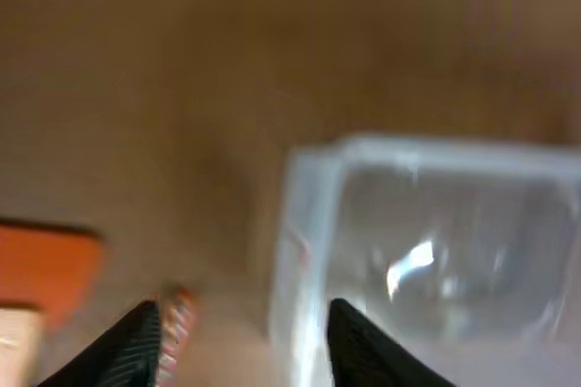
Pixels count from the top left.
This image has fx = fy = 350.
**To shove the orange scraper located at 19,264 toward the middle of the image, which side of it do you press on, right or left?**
left

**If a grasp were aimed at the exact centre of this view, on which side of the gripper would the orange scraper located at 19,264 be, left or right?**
left

